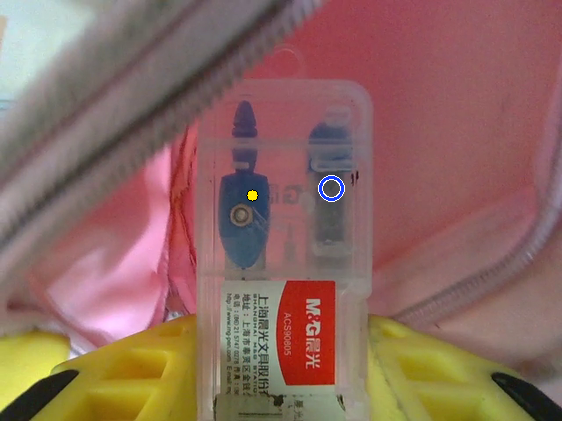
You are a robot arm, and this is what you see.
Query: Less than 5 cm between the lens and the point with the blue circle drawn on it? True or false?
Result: False.
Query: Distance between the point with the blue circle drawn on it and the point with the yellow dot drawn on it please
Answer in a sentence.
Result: I get 2.2 cm.
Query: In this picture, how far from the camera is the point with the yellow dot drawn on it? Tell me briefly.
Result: Roughly 9.1 cm.
